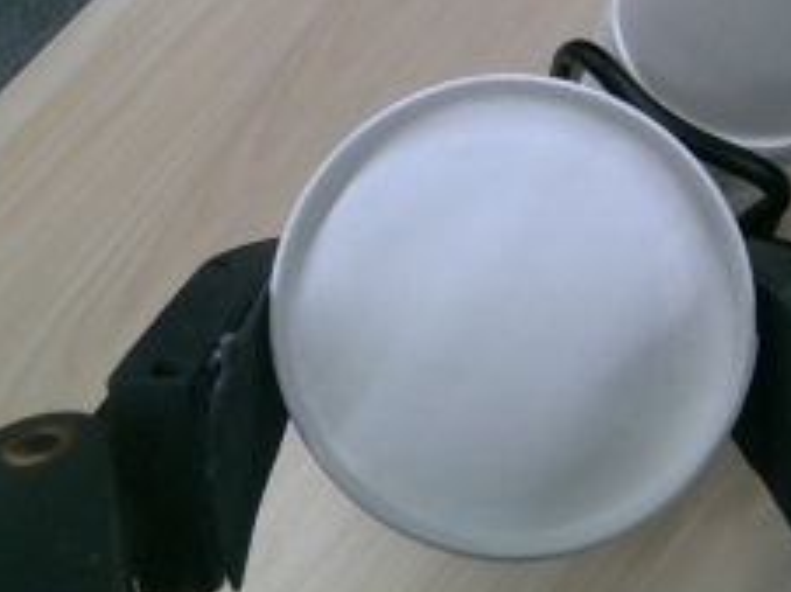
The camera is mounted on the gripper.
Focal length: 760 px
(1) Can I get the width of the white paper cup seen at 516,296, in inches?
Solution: about 2.2 inches
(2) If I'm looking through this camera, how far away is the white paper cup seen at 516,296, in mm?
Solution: about 89 millimetres
